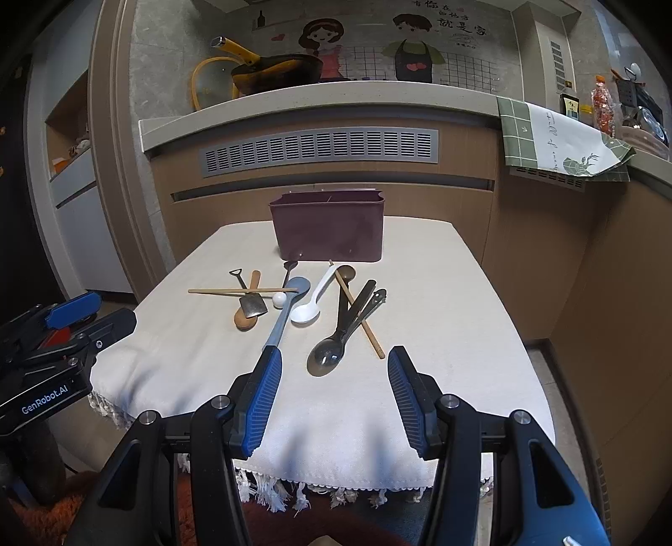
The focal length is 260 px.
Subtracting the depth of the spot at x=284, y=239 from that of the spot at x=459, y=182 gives 0.094 metres.
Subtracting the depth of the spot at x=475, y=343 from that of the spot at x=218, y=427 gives -0.195 metres.
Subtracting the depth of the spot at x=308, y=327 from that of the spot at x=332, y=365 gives -0.052 metres.
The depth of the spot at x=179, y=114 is 0.638 metres.
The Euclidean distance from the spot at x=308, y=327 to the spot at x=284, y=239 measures 0.187 metres.
